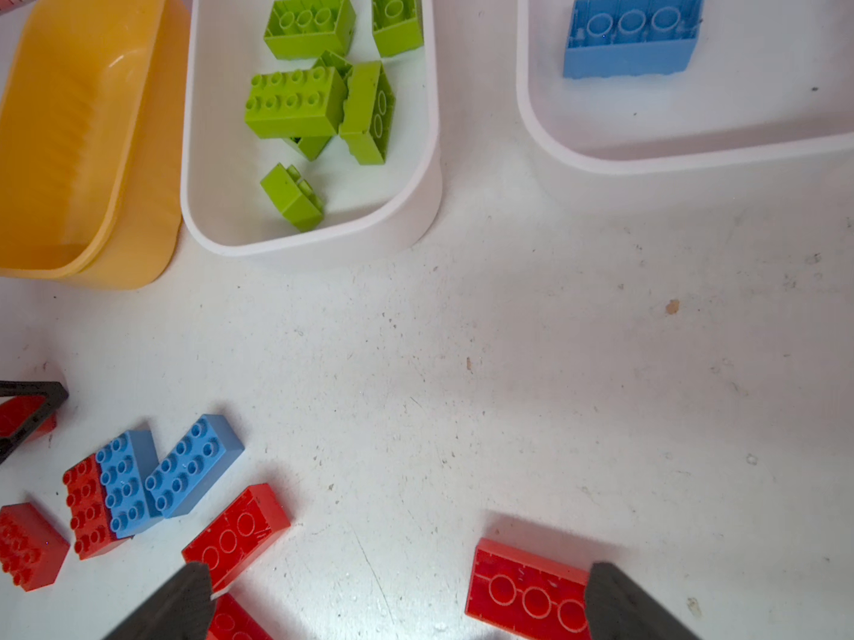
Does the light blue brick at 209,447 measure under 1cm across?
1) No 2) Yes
1)
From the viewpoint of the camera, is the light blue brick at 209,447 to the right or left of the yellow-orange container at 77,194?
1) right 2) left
1)
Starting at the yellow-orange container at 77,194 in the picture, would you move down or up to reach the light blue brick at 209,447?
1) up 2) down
2)
